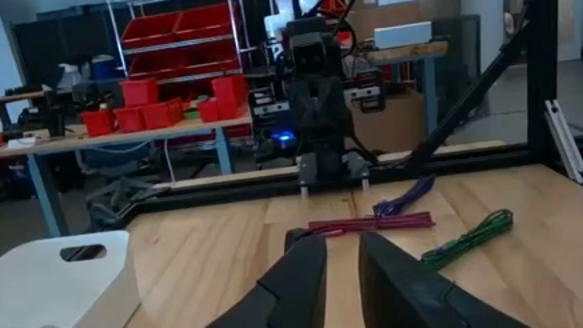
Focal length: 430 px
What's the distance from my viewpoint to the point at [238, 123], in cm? 211.2 centimetres
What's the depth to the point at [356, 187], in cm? 77.3 centimetres
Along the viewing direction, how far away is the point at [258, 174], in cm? 89.9 centimetres
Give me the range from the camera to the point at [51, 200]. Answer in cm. 284.2 centimetres
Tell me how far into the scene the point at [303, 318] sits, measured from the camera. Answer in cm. 6.3 centimetres
